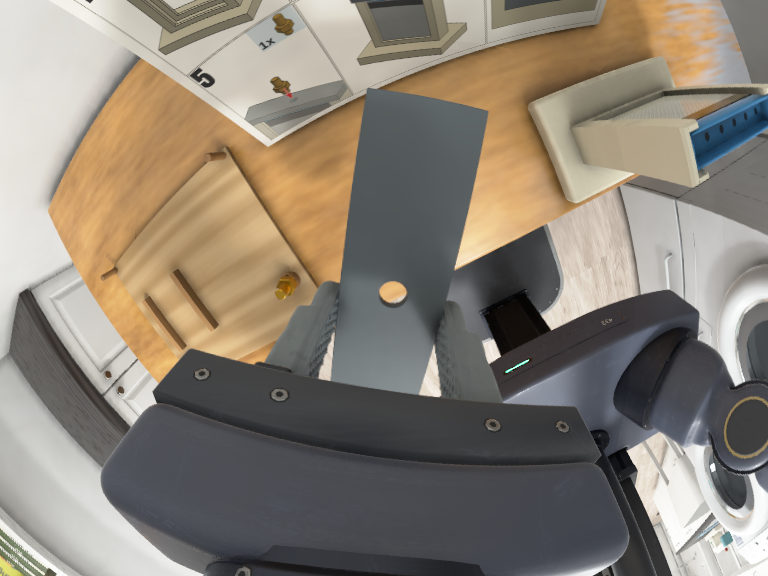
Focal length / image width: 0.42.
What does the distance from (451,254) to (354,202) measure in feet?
0.15

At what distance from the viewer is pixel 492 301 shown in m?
1.03

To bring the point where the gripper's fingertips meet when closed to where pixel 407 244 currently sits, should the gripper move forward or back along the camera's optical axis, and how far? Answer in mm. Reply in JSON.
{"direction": "back", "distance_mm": 29}

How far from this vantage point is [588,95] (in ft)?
0.80

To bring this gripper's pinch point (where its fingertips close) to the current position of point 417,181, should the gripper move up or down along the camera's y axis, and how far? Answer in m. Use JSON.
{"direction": "up", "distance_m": 0.053}

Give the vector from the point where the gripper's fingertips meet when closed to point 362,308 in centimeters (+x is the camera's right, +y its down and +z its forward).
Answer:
(-1.3, -0.1, -1.6)

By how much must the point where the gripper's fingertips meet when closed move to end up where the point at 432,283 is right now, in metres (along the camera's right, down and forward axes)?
(0.019, -0.012, -0.022)

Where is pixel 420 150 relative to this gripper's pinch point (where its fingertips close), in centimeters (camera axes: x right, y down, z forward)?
(1.2, -6.5, -4.6)

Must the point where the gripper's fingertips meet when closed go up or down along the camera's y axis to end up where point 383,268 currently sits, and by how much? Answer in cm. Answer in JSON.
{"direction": "up", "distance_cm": 1.9}

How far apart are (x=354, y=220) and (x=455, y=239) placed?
43mm

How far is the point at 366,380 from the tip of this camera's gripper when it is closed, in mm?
41

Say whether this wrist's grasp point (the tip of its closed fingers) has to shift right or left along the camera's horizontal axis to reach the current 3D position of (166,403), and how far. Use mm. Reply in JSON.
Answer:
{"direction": "left", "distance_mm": 53}

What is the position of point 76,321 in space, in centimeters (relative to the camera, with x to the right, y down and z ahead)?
(-94.9, 10.3, 65.7)

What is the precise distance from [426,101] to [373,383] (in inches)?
5.45

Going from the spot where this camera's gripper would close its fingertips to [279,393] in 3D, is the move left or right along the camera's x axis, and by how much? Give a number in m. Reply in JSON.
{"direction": "left", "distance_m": 0.026}

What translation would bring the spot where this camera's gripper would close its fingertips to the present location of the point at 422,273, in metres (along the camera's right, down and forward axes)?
(0.014, -0.017, -0.024)

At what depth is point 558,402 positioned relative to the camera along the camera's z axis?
360 millimetres

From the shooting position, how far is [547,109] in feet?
0.85

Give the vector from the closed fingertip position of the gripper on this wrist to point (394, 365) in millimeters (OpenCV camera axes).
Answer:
(3, 29, -3)

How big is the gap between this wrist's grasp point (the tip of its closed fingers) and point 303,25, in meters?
0.22
